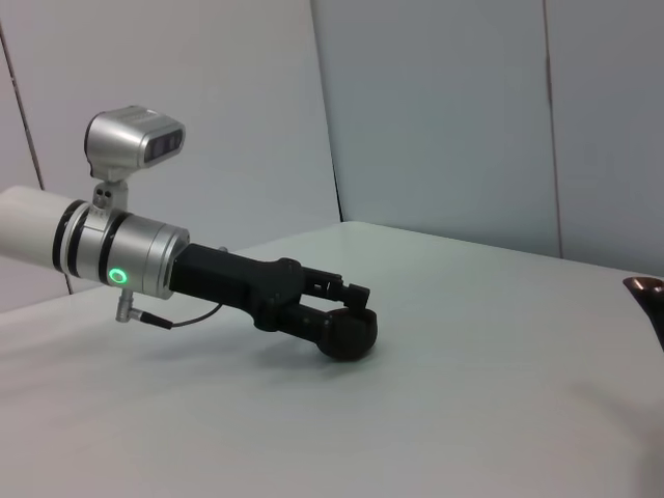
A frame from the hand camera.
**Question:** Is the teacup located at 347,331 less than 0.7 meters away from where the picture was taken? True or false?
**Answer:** True

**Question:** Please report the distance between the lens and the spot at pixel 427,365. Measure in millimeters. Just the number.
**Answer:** 452

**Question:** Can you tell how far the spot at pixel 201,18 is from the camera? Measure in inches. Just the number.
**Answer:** 32.0

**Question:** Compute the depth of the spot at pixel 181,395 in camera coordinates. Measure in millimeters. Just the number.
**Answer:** 463

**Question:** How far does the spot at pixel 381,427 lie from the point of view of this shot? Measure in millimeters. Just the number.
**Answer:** 381

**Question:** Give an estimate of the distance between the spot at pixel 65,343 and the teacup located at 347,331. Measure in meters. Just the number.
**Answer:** 0.307

